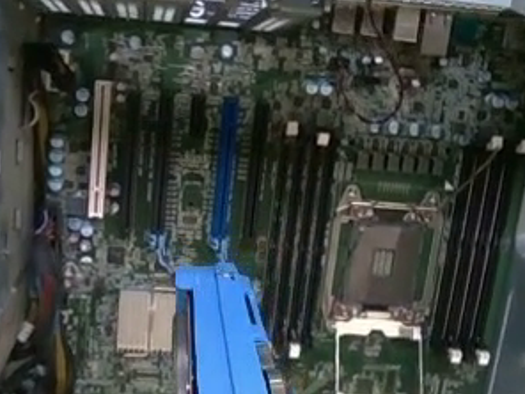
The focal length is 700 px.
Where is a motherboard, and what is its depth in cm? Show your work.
Location: (343, 155)
Opposite edges: (54, 204), (507, 235)
Size in the image = sqrt((507 - 54)**2 + (235 - 204)**2) = 454 px
Real size ~ 31.0 cm
Depth = focal length * real size / size in the image = 700 * 31.0 / 454 = 47.8 cm
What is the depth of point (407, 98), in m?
0.454
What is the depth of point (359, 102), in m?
0.452
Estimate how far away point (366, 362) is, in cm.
50.4
